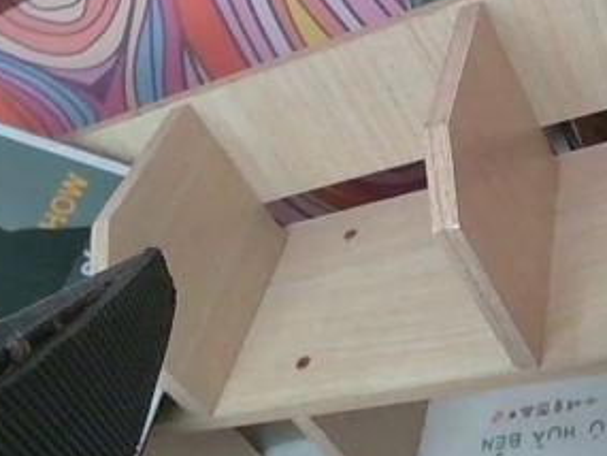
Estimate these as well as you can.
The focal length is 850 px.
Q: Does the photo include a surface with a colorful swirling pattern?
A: Yes, a colorful swirling pattern runs along the top of the photo.
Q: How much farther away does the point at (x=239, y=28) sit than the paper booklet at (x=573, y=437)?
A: 34.9 cm
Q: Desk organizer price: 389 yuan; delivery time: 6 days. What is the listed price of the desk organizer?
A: 389 yuan
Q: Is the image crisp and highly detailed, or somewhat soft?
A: The image is somewhat soft and low in detail.
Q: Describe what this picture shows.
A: A light wooden rack with upright dividers and an empty compartment sits near a multicolored swirling pattern, with printed items around it and a dark ribbed gripper finger at the lower left.
